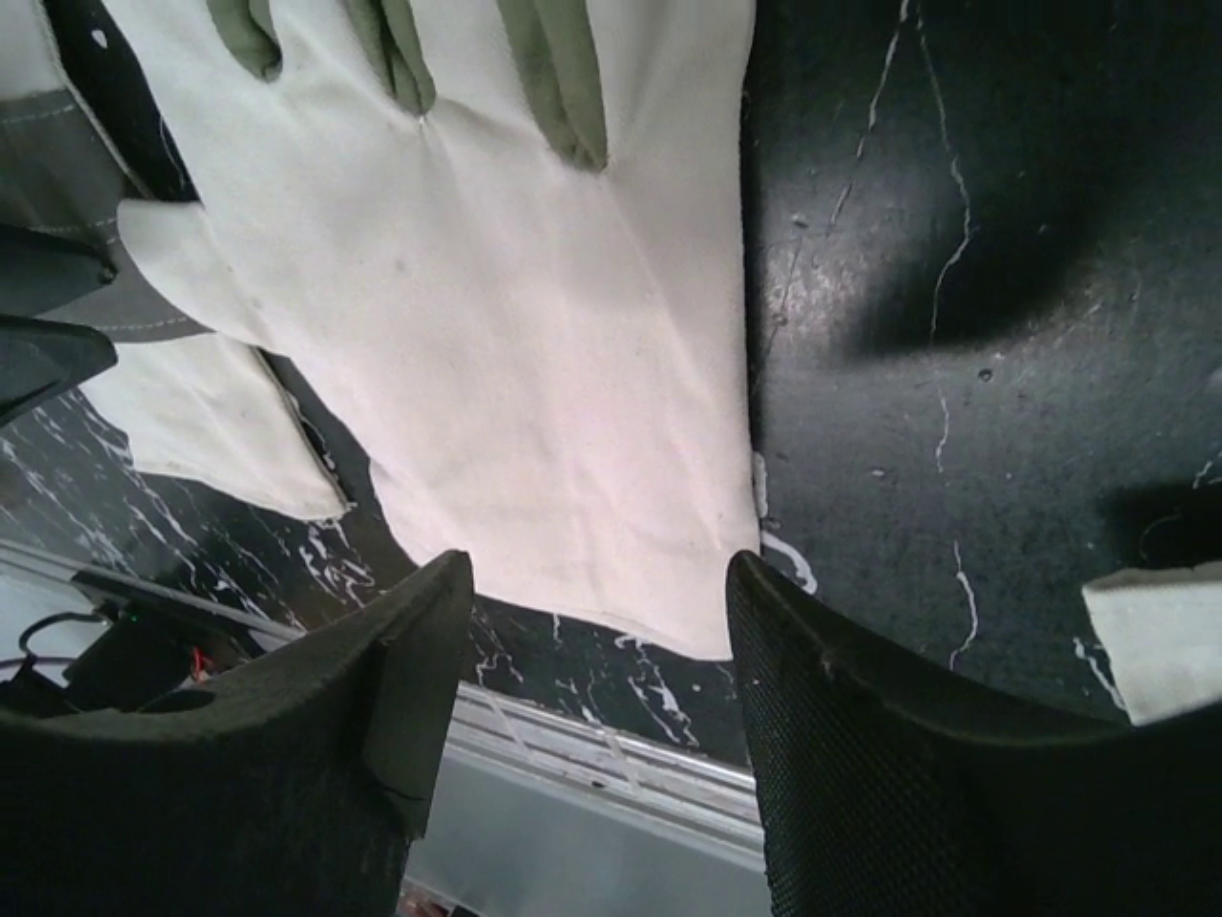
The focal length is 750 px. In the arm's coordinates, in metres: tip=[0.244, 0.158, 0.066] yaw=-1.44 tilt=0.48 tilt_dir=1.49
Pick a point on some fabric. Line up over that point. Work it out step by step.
Fabric: at (516, 319)
Where the gripper would land: (684, 437)
Offset right in the picture ≈ -0.044 m
Offset up in the picture ≈ 0.020 m
Picture right, in the arm's axes = (cos(yaw), sin(yaw)) = (cos(-1.44), sin(-1.44)) = (0.130, -0.991)
Picture up, in the arm's axes = (-sin(yaw), cos(yaw)) = (0.991, 0.130)
Move = offset right × picture right + offset up × picture up = -0.044 × (0.130, -0.991) + 0.020 × (0.991, 0.130) = (0.014, 0.046) m
New position = tip + move = (0.244, 0.158) + (0.014, 0.046) = (0.258, 0.204) m
Length of the move = √(0.014² + 0.046²) = 0.048 m
Lined up already (within 0.02 m)? 0.048 ≥ 0.02, so no
